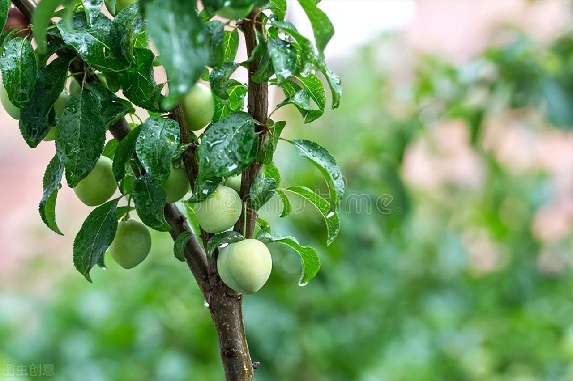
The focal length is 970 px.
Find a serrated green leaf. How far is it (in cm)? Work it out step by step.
Pixel: (79, 137)
Opposite edges: (73, 187), (84, 92)
Apparent size = √((84 - 73)² + (187 - 92)²) = 96 px
Physical size ≈ 5.9 cm
Depth = focal length × physical size / apparent size = 970 × 5.9 / 96 = 59.6 cm
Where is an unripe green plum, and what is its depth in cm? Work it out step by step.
Pixel: (245, 265)
Opposite edges: (220, 278), (270, 253)
Apparent size = √((270 - 220)² + (278 - 253)²) = 56 px
Physical size ≈ 3.6 cm
Depth = focal length × physical size / apparent size = 970 × 3.6 / 56 = 62.4 cm
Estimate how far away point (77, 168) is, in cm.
60.1
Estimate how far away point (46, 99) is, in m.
0.617
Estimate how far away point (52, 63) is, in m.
0.614
